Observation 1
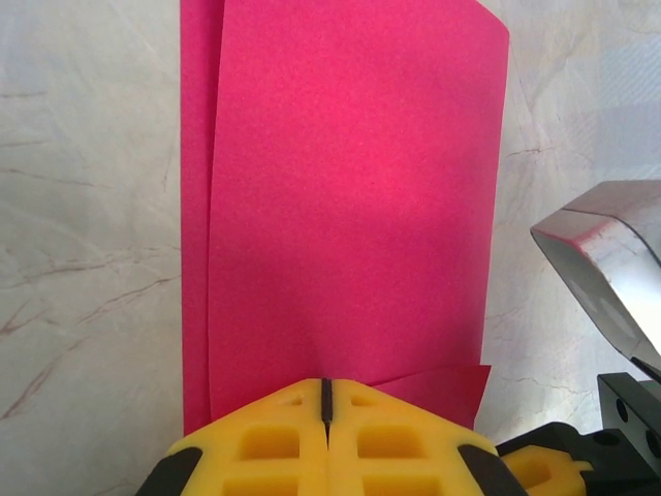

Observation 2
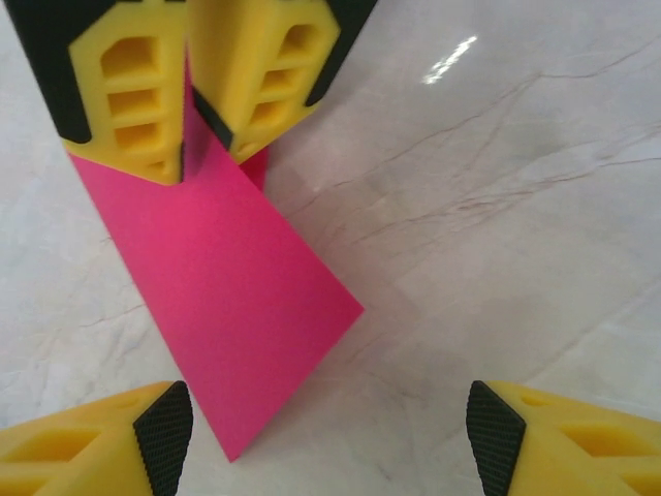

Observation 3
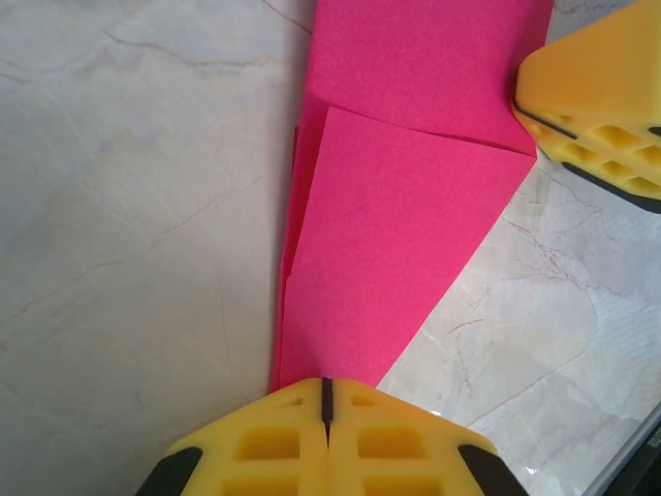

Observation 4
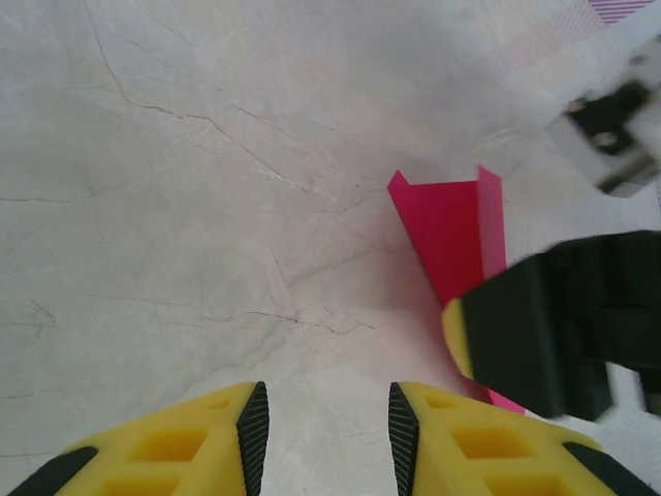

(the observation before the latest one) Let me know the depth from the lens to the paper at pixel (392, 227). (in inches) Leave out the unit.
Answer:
3.9
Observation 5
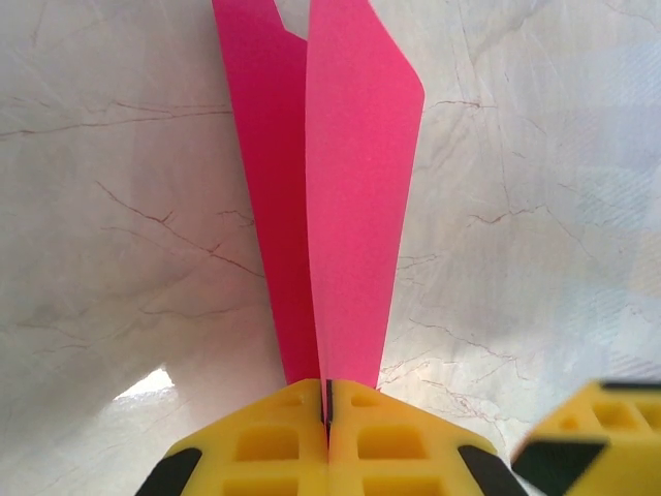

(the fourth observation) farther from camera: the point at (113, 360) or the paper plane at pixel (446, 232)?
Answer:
paper plane at pixel (446, 232)
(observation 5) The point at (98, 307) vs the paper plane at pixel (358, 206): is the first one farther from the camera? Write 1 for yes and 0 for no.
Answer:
0
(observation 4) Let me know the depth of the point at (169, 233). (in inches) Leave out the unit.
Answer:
6.6
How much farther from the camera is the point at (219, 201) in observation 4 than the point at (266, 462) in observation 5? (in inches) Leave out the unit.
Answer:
4.8
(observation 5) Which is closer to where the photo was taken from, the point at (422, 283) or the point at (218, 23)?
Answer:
point at (218, 23)
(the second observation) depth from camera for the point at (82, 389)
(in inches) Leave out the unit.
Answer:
7.4
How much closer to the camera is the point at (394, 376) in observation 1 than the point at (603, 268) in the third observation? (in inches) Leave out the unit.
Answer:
3.3
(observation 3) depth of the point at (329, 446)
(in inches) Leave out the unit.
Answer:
2.5
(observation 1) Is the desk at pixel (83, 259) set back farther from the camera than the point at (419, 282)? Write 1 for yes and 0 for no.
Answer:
0
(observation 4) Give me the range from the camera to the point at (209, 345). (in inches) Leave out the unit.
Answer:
6.6
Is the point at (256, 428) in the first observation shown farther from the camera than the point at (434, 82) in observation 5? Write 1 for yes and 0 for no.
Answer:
0
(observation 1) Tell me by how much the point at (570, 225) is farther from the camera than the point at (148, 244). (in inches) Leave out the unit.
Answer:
0.8
